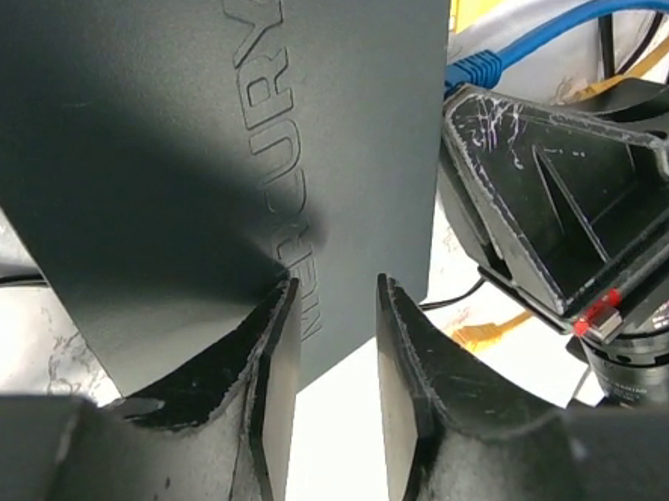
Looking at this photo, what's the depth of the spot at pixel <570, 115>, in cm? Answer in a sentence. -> In camera coordinates, the spot at pixel <570, 115> has a depth of 17.7 cm.
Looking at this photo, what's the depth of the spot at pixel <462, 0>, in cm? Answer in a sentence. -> In camera coordinates, the spot at pixel <462, 0> has a depth of 14.3 cm.
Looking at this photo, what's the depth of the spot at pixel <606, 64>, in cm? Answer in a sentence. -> In camera coordinates, the spot at pixel <606, 64> has a depth of 25.2 cm.
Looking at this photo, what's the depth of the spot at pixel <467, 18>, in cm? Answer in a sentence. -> In camera coordinates, the spot at pixel <467, 18> has a depth of 14.9 cm.
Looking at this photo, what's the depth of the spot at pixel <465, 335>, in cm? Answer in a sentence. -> In camera coordinates, the spot at pixel <465, 335> has a depth of 31.9 cm.
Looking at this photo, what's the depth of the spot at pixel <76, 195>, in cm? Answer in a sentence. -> In camera coordinates, the spot at pixel <76, 195> has a depth of 9.6 cm.
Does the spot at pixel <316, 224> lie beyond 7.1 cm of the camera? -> Yes.
